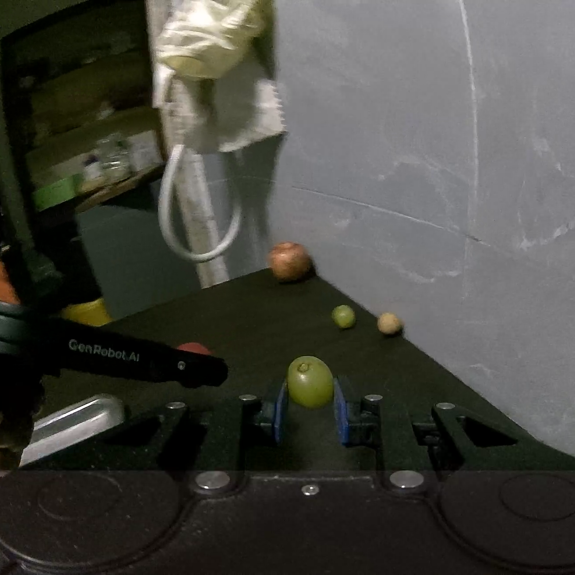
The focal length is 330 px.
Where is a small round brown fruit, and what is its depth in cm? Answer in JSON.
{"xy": [290, 262], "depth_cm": 49.3}
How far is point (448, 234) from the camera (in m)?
0.266
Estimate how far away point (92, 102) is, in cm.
133.1
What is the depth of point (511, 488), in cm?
4.5
